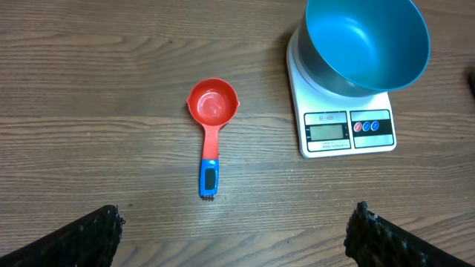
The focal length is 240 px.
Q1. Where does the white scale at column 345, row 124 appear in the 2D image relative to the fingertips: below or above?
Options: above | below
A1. above

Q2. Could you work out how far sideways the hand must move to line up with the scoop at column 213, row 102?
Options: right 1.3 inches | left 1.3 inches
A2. left 1.3 inches

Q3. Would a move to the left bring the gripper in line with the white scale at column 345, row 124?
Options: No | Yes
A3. No

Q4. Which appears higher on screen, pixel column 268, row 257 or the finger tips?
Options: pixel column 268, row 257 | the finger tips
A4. the finger tips

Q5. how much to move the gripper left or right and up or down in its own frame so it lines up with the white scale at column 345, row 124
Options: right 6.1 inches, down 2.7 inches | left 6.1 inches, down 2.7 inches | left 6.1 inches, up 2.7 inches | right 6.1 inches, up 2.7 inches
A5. right 6.1 inches, down 2.7 inches

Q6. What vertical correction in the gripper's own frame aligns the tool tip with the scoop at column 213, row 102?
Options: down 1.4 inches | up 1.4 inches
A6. down 1.4 inches

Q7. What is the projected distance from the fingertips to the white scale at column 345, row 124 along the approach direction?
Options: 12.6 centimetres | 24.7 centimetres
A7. 24.7 centimetres

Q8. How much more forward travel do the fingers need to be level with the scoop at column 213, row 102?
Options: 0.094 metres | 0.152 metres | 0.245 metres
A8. 0.245 metres

